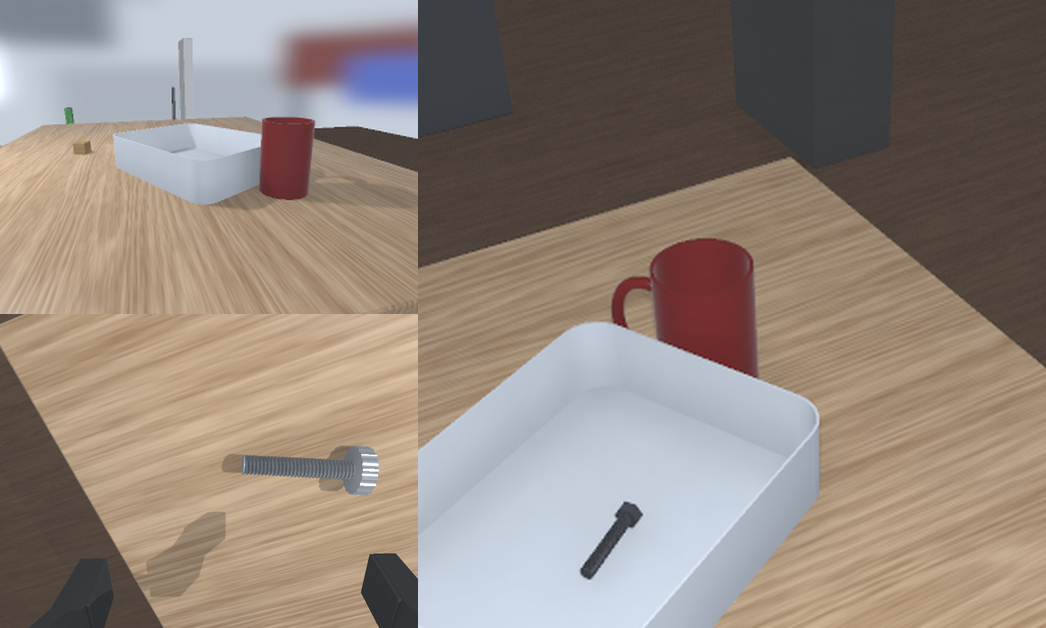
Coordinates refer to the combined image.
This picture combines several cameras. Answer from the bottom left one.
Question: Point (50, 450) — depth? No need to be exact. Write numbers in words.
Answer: One thousand one hundred six millimetres

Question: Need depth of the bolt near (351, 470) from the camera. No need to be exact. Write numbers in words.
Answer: Two hundred four millimetres

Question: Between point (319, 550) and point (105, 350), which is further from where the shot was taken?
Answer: Point (319, 550)

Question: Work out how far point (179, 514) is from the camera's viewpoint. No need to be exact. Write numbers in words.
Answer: Two hundred thirty-eight millimetres

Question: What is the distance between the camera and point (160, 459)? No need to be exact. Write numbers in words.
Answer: Two hundred twenty millimetres

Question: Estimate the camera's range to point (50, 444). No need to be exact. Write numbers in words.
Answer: One thousand ninety-seven millimetres

